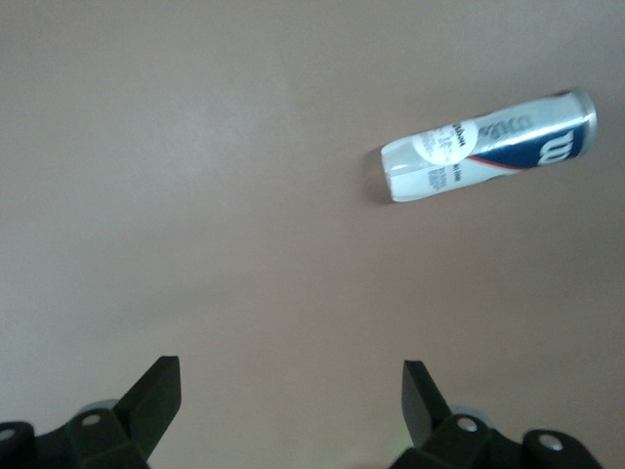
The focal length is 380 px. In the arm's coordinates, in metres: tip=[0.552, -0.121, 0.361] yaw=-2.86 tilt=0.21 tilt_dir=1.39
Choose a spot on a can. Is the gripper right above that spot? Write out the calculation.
Can: pixel (545, 131)
Spot straight below the gripper: (332, 211)
Offset right in the image: about 0.228 m
Offset up in the image: about 0.101 m
Image right, in the arm's axes = (cos(yaw), sin(yaw)) = (cos(-2.86), sin(-2.86)) = (-0.961, -0.278)
Image up, in the arm's axes = (-sin(yaw), cos(yaw)) = (0.278, -0.961)
Move = offset right * image right + offset up * image up = 0.228 * (-0.961, -0.278) + 0.101 * (0.278, -0.961) = (-0.191, -0.160) m
Goal = tip + move = (0.552, -0.121) + (-0.191, -0.160) = (0.361, -0.281) m
Distance to move = sqrt((-0.191)^2 + (-0.160)^2) = 0.249 m
Lined up (within 0.02 m)? 0.249 >= 0.02, so no
